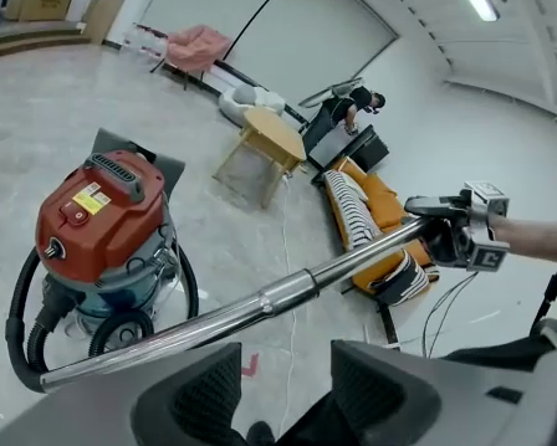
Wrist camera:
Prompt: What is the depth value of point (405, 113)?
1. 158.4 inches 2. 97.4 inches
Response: 2. 97.4 inches

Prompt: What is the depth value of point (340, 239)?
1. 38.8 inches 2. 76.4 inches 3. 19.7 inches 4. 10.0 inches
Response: 2. 76.4 inches

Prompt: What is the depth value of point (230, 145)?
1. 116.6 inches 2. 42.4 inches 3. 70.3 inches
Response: 3. 70.3 inches

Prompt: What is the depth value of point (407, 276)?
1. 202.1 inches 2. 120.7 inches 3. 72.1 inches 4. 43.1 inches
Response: 4. 43.1 inches

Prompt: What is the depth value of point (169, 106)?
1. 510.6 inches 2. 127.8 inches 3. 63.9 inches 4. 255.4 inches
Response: 3. 63.9 inches

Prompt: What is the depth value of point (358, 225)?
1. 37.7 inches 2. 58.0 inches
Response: 2. 58.0 inches

